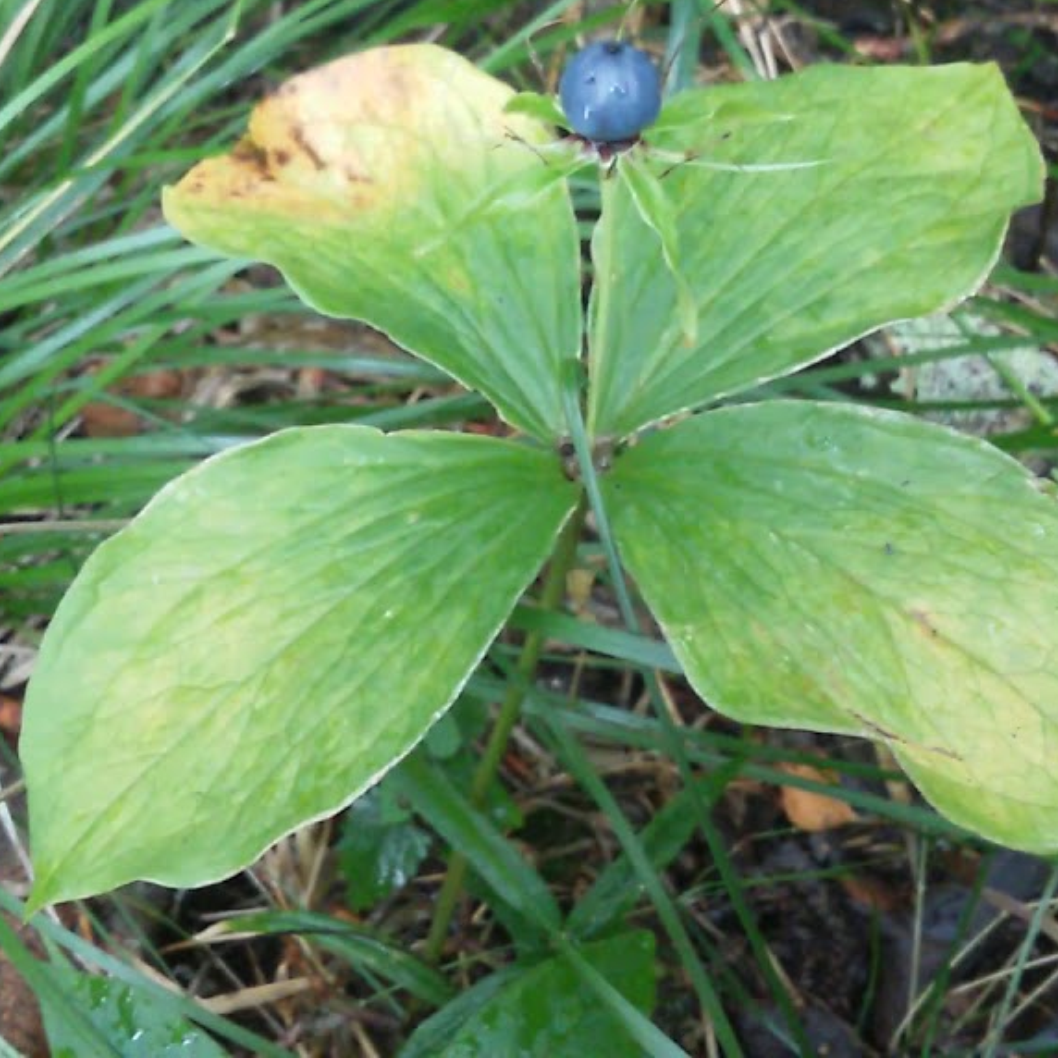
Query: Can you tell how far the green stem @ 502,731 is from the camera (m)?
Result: 0.278
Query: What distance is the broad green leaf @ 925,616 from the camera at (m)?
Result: 0.233
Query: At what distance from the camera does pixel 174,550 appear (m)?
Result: 0.238
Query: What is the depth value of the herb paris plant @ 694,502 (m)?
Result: 0.249
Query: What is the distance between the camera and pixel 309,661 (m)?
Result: 0.234
